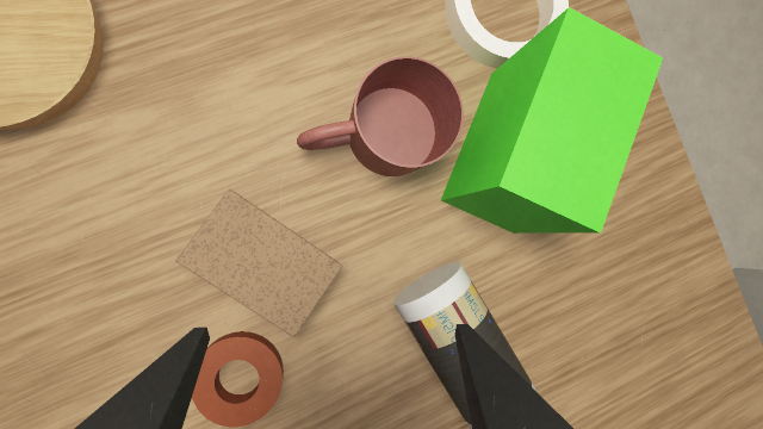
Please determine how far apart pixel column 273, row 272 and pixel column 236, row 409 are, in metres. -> 0.106 meters
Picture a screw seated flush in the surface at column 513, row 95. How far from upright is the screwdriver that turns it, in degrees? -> 90°
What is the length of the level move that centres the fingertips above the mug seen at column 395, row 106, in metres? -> 0.132 meters
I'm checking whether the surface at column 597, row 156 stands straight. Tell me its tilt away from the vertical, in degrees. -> 90°
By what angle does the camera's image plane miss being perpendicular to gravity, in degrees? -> 10°
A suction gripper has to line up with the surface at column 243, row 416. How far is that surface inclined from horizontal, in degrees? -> 0°
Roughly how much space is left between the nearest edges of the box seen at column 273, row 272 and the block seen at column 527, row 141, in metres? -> 0.101 meters
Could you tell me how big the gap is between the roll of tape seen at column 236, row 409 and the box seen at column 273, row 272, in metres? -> 0.018 meters
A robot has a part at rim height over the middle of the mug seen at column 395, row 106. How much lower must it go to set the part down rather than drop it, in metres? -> 0.060 meters
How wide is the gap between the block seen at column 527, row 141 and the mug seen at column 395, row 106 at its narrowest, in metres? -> 0.022 meters
